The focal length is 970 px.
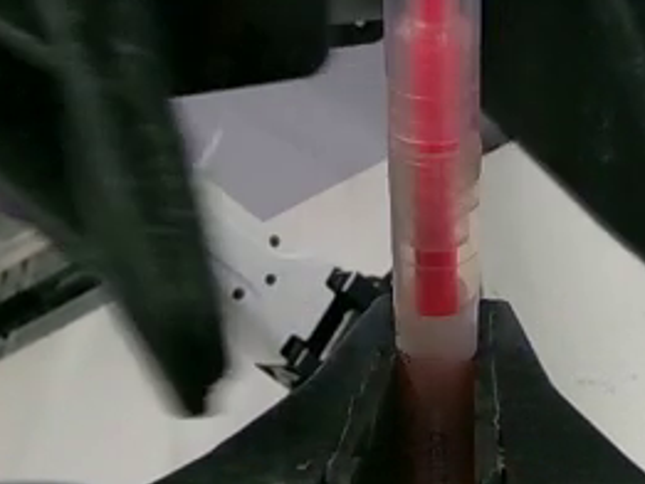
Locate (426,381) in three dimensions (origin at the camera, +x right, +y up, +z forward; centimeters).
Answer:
(1.3, -1.7, 12.2)

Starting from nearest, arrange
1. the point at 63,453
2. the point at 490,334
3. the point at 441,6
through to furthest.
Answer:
1. the point at 441,6
2. the point at 490,334
3. the point at 63,453

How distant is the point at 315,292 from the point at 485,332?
43.0 centimetres

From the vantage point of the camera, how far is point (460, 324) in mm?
116

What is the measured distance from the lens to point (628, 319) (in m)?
0.619

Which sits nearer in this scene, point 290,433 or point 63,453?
point 290,433

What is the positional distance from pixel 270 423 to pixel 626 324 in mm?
558

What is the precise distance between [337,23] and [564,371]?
501 millimetres

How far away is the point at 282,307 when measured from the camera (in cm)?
54.6

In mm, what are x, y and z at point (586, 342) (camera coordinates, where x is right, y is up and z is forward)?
(175, -67, 630)

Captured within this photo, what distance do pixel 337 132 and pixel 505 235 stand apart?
0.195 metres

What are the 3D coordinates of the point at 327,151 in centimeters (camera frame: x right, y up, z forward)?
(0.6, 8.0, 87.0)

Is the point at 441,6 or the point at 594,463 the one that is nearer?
the point at 594,463

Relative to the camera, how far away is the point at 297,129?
853 millimetres

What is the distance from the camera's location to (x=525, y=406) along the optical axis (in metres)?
0.099

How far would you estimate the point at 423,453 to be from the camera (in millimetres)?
127

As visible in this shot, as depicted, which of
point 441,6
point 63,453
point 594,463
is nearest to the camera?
point 594,463

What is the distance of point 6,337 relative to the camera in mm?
1087

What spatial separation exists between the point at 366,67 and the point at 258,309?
33.3 centimetres

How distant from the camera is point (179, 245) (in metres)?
0.092

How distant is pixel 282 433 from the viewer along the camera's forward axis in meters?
0.095

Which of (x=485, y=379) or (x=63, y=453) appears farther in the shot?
(x=63, y=453)
